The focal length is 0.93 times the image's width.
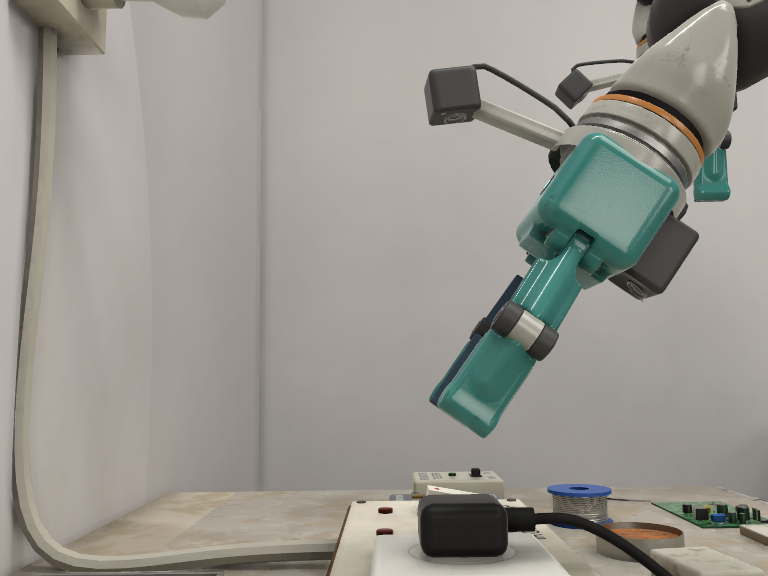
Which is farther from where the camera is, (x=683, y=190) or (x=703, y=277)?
(x=703, y=277)

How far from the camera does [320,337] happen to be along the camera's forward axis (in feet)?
4.87

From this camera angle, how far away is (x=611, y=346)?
1475 mm

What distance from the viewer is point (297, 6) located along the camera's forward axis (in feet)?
5.16

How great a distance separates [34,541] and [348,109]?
1.20 metres

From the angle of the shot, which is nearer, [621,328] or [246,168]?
[246,168]

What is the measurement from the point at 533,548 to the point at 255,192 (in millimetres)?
1208

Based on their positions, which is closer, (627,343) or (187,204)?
(187,204)

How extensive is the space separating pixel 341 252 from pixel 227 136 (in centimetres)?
38.7

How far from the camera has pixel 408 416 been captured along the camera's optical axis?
1.46 metres

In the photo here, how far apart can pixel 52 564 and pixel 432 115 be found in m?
0.40

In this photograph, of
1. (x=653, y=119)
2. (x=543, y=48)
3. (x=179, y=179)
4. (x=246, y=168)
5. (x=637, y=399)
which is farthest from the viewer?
(x=543, y=48)

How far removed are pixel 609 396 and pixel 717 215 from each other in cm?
44.5

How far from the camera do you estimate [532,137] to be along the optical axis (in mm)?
359

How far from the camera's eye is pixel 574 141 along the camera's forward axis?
34.1cm

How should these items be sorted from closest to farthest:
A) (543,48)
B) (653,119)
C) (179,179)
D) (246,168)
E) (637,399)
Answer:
(653,119)
(179,179)
(246,168)
(637,399)
(543,48)

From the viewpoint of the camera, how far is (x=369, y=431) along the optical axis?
1.46 m

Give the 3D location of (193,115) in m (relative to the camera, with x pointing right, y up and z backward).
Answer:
(-0.264, 0.239, -0.999)

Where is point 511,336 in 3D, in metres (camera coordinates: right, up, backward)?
(0.054, -0.021, -0.305)

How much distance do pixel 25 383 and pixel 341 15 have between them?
125.6 cm

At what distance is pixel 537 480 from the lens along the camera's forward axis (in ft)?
4.74

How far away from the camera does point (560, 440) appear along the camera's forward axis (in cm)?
145.3

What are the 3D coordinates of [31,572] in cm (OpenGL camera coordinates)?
(-24.5, -19.7, -49.9)
